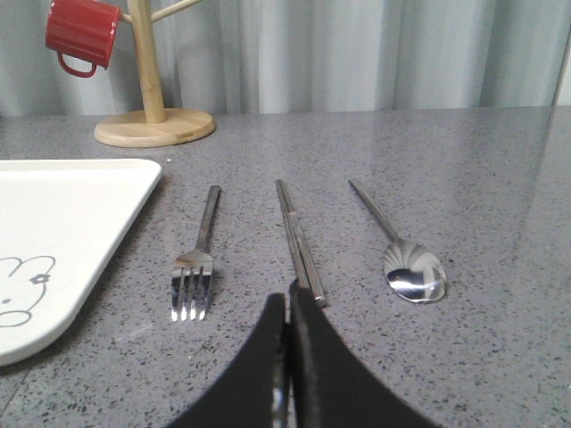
Determine if the end effector, advanced 23 cm along its pointing direction, would still be short of the spoon at x=412, y=275.

No

Left or right: where is the spoon at x=412, y=275 relative to the jaws? Tell me briefly.

To reach the spoon at x=412, y=275, the hand has to go right.

